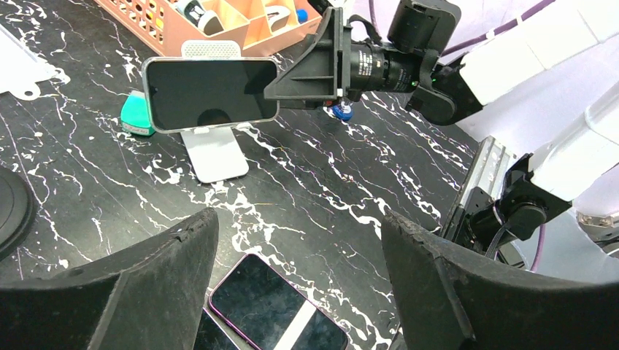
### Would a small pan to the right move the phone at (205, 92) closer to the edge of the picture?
Yes.

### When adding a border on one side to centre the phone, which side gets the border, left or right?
Left.

